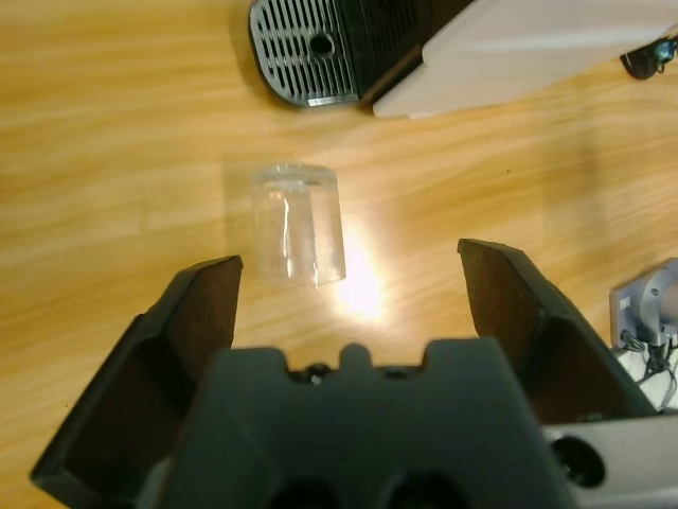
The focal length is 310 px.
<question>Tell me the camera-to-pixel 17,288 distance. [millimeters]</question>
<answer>211</answer>
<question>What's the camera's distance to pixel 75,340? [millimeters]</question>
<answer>228</answer>
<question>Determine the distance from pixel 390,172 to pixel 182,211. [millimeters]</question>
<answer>188</answer>
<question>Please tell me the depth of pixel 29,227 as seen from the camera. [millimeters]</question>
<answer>210</answer>
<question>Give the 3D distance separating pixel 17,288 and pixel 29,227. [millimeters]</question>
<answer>43</answer>
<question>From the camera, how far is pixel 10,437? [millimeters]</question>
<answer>218</answer>
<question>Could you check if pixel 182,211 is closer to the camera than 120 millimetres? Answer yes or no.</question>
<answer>No.</answer>
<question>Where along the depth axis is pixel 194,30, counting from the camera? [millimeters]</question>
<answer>232</answer>
